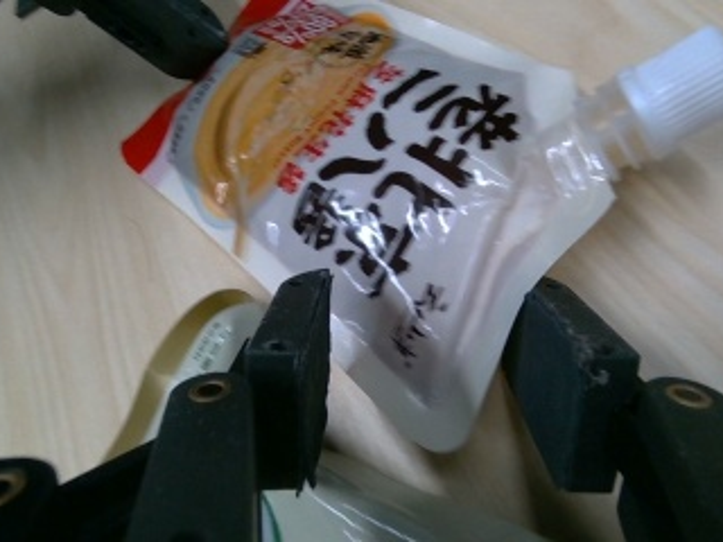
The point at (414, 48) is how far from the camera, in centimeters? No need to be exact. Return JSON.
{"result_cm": 14}
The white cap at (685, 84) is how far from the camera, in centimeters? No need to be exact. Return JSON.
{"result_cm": 10}
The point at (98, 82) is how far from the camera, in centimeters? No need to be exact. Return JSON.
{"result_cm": 21}
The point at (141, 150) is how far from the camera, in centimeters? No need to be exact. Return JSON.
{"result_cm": 18}
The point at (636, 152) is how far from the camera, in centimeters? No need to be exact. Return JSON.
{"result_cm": 10}
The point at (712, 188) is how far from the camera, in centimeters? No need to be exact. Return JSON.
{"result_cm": 10}
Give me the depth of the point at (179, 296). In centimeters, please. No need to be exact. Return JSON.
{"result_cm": 15}
